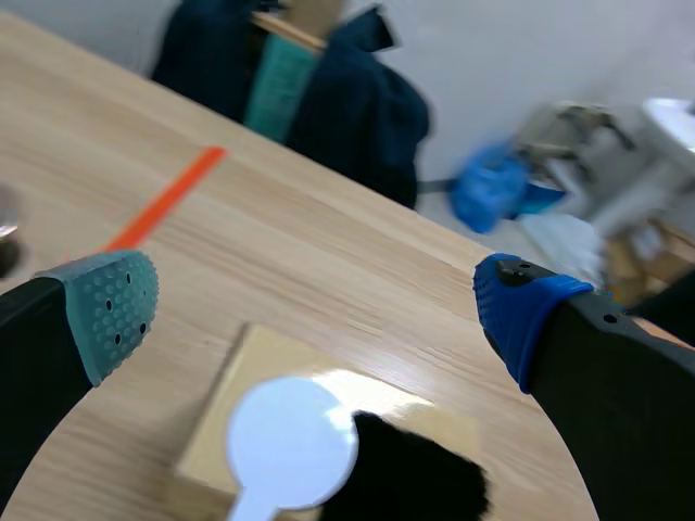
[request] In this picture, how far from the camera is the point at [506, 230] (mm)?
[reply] 2017
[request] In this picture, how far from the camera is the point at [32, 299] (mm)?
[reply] 75
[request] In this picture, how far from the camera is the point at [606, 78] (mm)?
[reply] 2003
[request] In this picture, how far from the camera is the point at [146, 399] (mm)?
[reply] 317
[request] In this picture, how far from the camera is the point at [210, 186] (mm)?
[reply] 478
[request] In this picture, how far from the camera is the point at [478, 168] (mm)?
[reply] 1949
